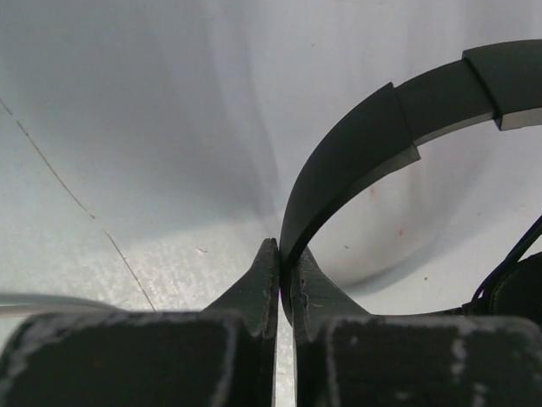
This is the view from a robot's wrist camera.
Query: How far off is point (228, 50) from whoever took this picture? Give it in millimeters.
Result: 131 millimeters.
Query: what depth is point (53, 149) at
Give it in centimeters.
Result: 12.3 centimeters.
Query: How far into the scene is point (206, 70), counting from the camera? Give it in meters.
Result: 0.131 meters.
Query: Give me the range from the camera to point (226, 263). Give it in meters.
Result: 0.161 meters.
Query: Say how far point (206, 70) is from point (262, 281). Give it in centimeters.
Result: 7.6 centimeters.
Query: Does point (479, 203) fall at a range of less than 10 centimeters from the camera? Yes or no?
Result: No.
